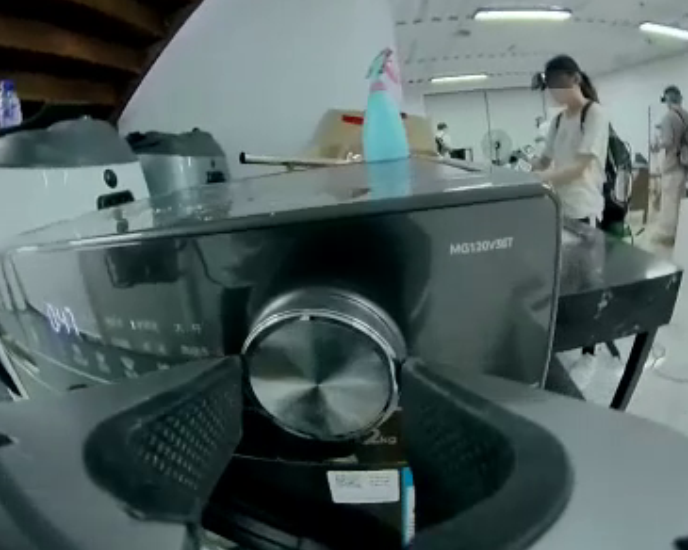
Any dial in view?
=> yep
how far away is the surface at <202, 383> from the surface at <262, 49>
=> 68.9 inches
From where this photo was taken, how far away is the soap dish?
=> I'd need a view that shows the soap dish, and this one doesn't.
